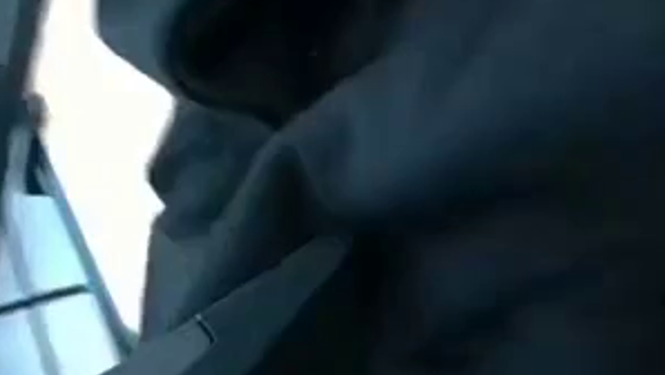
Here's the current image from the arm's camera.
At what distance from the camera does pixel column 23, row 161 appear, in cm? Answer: 52.6 centimetres
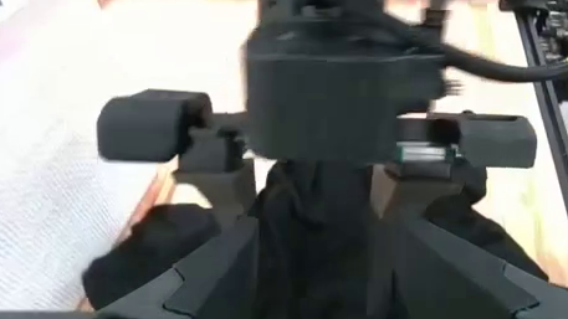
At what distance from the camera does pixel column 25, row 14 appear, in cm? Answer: 22.9 centimetres
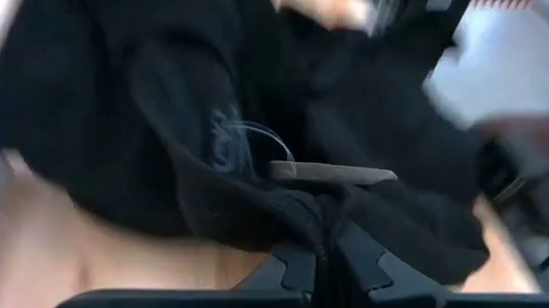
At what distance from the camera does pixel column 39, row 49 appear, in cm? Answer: 17.9 centimetres
